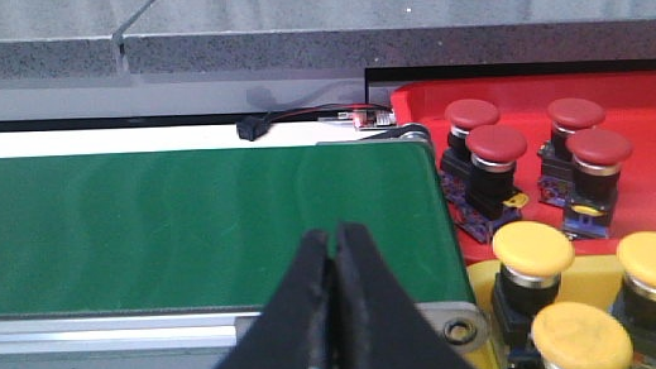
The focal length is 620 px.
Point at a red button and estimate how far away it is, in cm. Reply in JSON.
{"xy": [493, 142], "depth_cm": 40.0}
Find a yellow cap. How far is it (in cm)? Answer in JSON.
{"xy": [530, 247], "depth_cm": 30.5}
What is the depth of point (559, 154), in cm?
44.6
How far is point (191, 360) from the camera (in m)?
0.303
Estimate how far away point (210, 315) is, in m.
0.287
